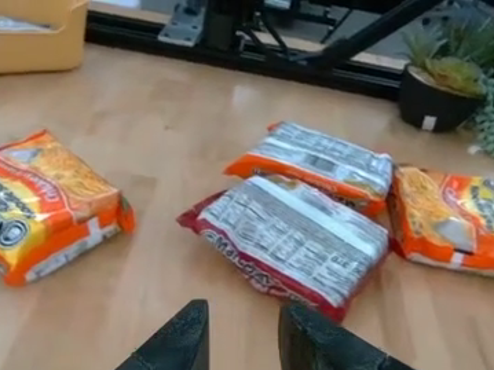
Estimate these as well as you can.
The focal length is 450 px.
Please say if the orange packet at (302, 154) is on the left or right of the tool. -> My answer: right.
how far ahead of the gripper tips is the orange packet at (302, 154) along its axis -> Approximately 12.2 in.
